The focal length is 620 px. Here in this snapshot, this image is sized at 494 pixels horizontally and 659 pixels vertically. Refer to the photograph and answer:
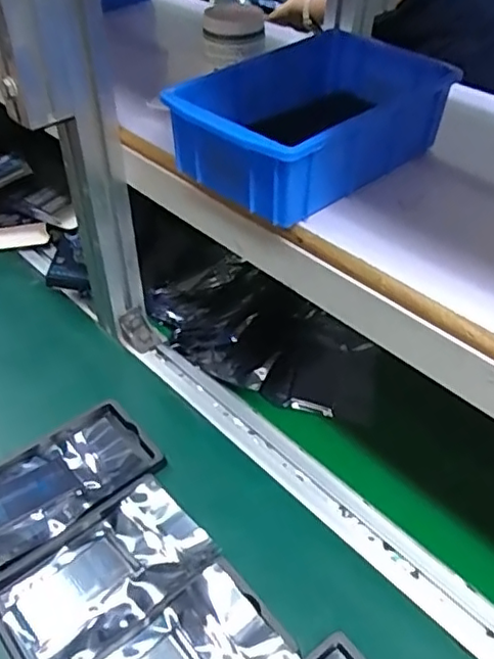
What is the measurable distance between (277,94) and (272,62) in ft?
0.103

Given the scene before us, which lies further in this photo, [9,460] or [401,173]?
[9,460]

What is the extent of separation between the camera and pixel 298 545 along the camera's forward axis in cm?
50.3

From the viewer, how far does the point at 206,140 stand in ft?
1.381

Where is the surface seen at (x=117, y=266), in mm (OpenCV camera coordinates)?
(-133, -65, 634)

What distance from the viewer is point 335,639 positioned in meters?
0.433

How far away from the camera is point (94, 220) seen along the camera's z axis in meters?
0.578

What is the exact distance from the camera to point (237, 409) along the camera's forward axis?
23.82 inches

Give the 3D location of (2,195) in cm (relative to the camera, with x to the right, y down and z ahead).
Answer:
(-31.2, -17.1, 78.9)

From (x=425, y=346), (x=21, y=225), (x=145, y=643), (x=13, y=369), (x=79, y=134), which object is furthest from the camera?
(x=21, y=225)

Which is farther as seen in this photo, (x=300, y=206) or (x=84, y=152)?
(x=84, y=152)

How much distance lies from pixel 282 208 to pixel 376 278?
0.257 ft

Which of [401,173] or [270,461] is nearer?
[401,173]

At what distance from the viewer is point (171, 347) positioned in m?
0.662

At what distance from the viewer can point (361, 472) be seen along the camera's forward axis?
599 mm

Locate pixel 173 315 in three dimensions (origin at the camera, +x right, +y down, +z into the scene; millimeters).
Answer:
(-79, -15, 666)

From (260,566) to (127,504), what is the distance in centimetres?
12.1

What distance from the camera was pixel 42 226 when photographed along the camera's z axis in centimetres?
78.2

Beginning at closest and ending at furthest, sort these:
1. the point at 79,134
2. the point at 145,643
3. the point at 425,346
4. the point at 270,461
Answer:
the point at 425,346
the point at 145,643
the point at 79,134
the point at 270,461

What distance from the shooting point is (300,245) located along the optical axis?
0.435 m

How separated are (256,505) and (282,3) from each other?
950mm

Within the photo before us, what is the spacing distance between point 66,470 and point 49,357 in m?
0.160

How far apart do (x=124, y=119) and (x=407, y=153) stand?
0.246 m
